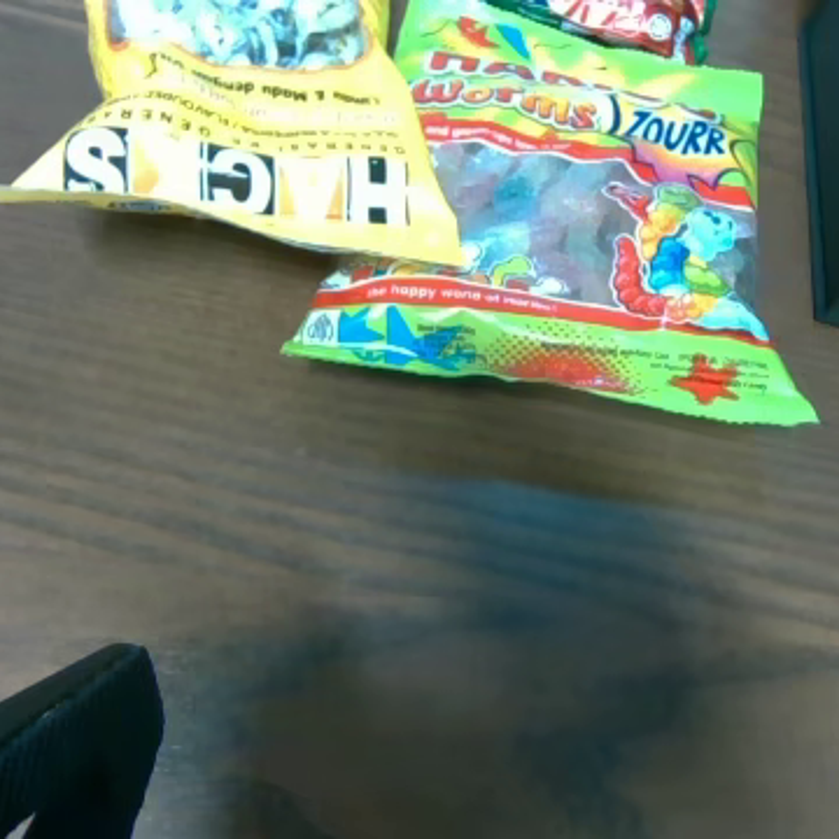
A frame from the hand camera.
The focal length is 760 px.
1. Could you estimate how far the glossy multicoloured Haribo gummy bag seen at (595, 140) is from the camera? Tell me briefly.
That's 25.3 cm.
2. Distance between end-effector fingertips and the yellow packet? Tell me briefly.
17.6 cm, roughly.
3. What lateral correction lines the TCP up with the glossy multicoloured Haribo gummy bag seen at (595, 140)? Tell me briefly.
Estimate: 3.2 cm to the right.
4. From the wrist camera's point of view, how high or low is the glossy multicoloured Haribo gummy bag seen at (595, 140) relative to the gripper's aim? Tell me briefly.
Should be 4.5 cm up.
